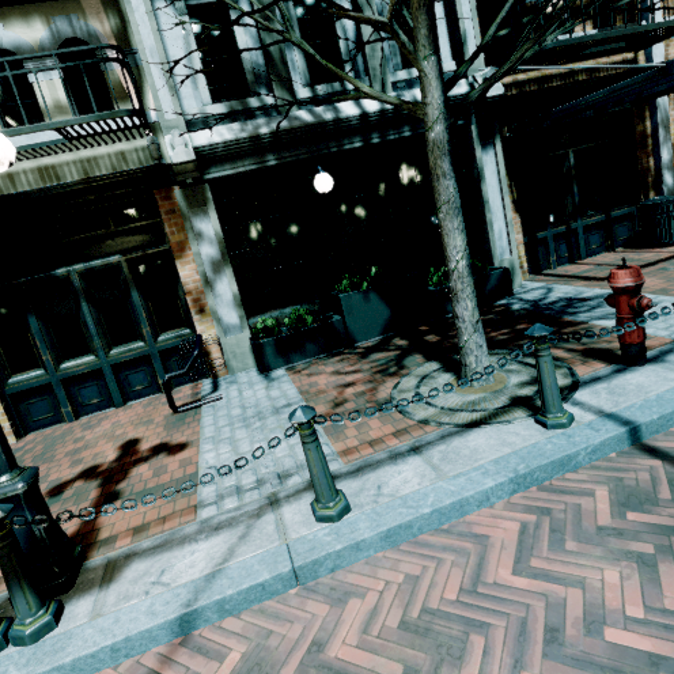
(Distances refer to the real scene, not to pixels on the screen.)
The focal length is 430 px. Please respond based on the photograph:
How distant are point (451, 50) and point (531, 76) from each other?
5.73 feet

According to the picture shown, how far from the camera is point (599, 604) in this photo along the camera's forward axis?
2.38 m

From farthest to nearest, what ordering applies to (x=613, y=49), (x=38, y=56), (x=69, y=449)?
(x=613, y=49), (x=69, y=449), (x=38, y=56)

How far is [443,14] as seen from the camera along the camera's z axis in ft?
23.3

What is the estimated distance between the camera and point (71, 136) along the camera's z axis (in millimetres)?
5455

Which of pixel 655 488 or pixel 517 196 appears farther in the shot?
pixel 517 196

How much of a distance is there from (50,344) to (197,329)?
217 cm

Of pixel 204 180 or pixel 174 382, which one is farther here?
pixel 174 382

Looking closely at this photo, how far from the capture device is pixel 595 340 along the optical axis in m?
5.21

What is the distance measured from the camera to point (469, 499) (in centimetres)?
315

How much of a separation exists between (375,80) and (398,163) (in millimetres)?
1353

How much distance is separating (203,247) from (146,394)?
255cm

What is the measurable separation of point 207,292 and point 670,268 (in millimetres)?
7489

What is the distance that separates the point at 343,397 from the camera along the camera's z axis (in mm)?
5267

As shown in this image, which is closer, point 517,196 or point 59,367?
point 59,367

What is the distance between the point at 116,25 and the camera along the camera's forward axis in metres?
5.94

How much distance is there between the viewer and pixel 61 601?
2937mm

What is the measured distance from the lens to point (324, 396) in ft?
17.9

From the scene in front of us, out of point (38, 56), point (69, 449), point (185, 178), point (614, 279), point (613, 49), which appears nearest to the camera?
point (614, 279)

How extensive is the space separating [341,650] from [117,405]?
5662 millimetres

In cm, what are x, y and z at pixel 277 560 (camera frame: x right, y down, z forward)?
(-40, 145, 293)

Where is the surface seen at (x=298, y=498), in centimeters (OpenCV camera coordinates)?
(-32, 127, 354)

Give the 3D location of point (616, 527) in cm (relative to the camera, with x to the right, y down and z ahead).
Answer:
(169, 115, 281)
